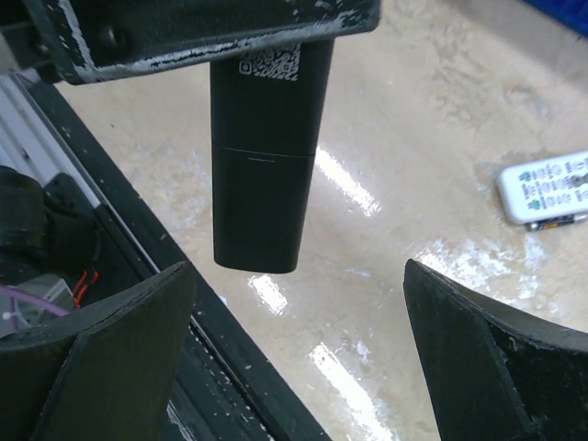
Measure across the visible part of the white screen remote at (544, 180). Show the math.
Physical span ≈ 5.0 cm
Endpoints: (541, 160), (552, 219)
Apparent span = √((552 - 541)² + (219 - 160)²) = 60 px
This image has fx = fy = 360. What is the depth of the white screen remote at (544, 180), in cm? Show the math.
Depth = focal length × physical span / apparent span = 360 × 5.0 / 60 = 30.0 cm
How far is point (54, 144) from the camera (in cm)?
44.9
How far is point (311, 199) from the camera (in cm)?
35.9
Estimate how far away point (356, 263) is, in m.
0.337
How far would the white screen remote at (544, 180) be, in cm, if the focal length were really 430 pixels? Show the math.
Depth = focal length × physical span / apparent span = 430 × 5.0 / 60 = 35.8 cm
